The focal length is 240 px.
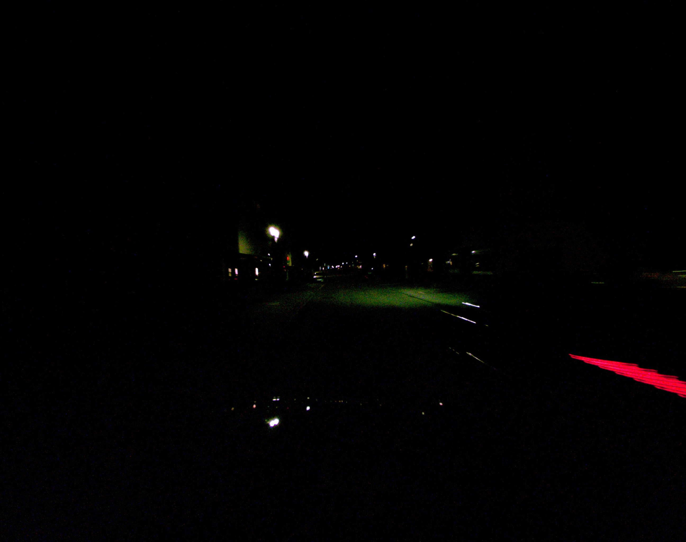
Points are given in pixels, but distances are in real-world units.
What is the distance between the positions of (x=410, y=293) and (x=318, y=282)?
19.2m

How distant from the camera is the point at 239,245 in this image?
17.5m

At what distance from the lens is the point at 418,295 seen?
46.7ft

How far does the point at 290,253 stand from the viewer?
120ft

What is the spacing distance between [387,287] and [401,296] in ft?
21.6

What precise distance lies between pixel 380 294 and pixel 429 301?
441 centimetres

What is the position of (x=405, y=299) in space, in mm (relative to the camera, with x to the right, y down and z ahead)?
(3298, 1392, 12960)

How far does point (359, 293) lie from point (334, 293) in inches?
68.6

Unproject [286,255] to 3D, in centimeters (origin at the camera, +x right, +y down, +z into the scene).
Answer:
(-808, -250, 3367)

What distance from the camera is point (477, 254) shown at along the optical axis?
2159 centimetres

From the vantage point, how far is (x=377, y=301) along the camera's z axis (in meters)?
12.6

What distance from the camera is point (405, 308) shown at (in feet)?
32.9

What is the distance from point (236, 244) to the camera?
57.1 feet

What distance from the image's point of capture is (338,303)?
39.6 ft

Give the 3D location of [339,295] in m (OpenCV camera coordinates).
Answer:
(-0.31, 1.45, 16.04)

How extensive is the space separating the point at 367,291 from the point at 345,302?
6160 mm

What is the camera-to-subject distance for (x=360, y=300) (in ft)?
44.1
